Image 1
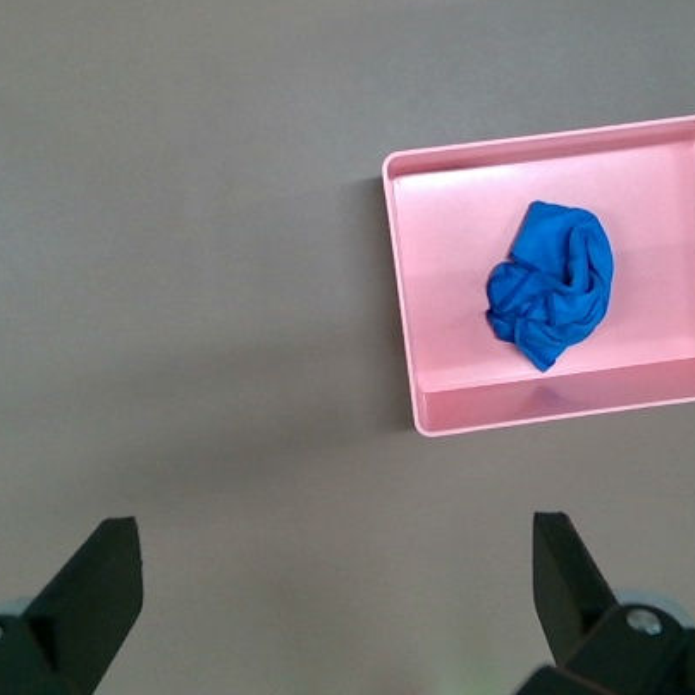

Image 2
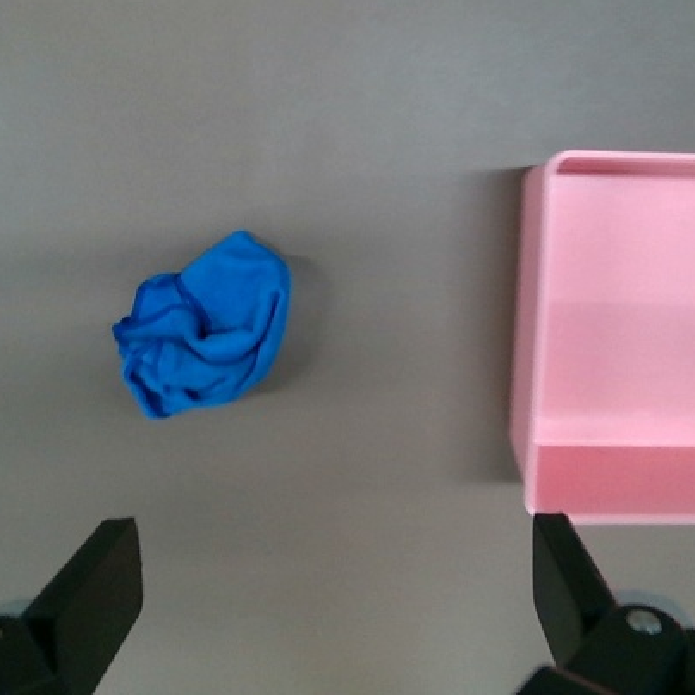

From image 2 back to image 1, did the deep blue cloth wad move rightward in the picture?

yes

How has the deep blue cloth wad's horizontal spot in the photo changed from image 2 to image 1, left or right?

right

